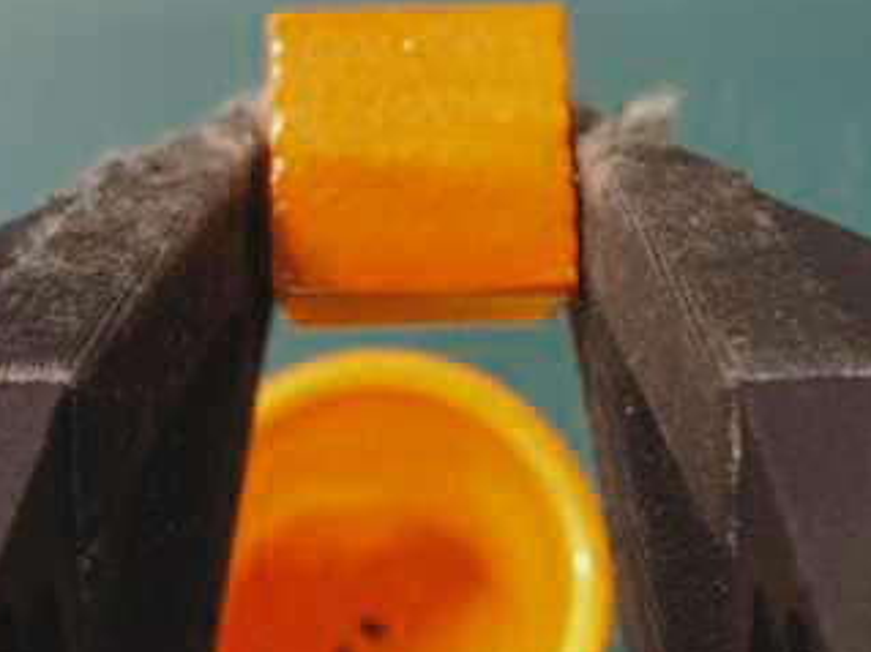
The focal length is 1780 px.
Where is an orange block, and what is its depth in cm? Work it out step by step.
Position in the image: (416, 154)
Opposite edges: (416, 7), (427, 324)
Apparent size = √((427 − 416)² + (324 − 7)²) = 317 px
Real size ≈ 2.8 cm
Depth = focal length × real size / apparent size = 1780 × 2.8 / 317 = 15.7 cm
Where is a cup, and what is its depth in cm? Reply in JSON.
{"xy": [408, 522], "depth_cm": 28.4}
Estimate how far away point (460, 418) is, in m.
0.246
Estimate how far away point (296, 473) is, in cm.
26.9
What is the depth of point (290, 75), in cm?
15.3
